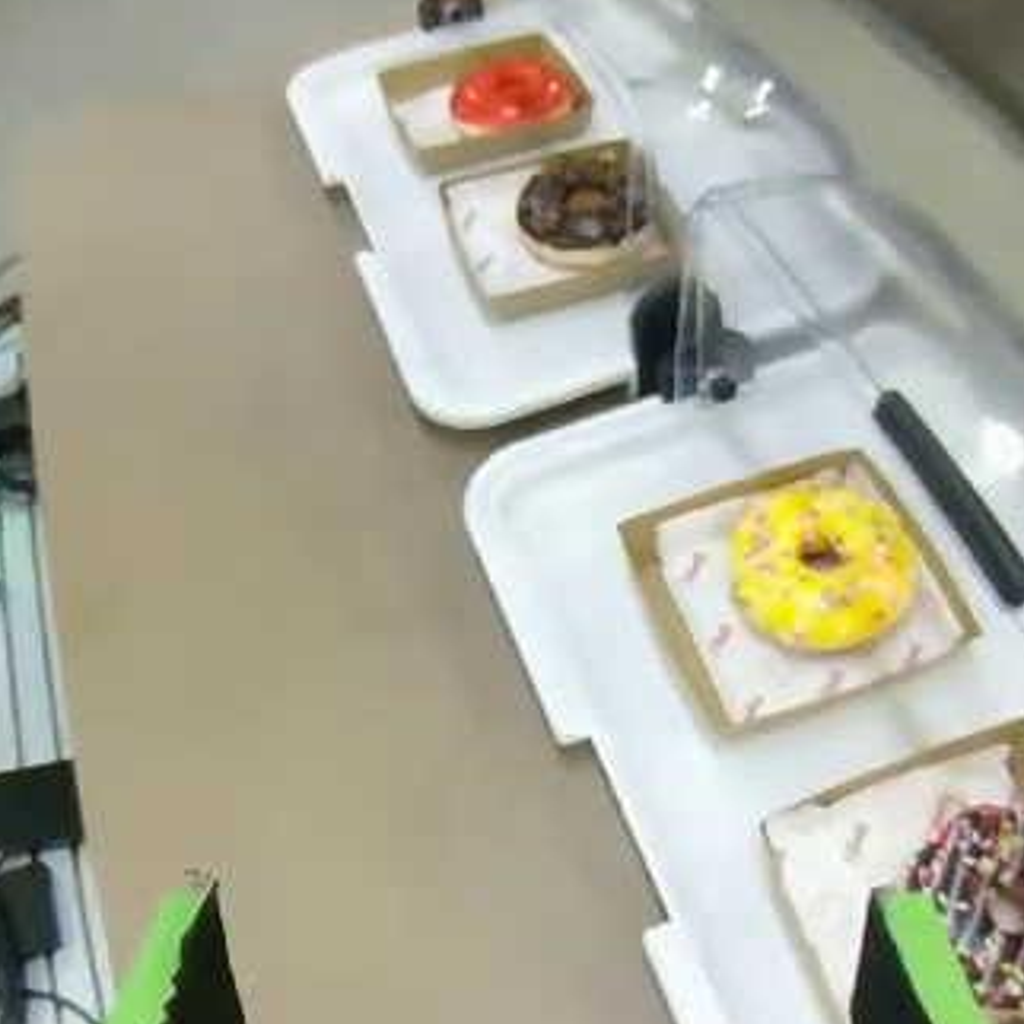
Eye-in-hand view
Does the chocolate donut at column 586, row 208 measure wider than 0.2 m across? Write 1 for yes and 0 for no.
0
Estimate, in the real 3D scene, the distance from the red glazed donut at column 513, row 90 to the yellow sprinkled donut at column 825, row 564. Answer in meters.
0.466 m
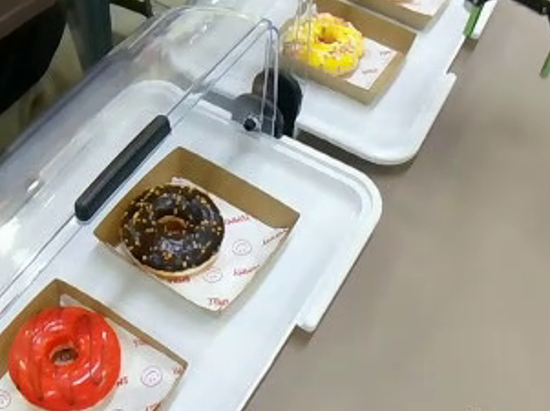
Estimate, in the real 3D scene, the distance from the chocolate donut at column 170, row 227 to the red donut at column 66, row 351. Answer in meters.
0.149 m
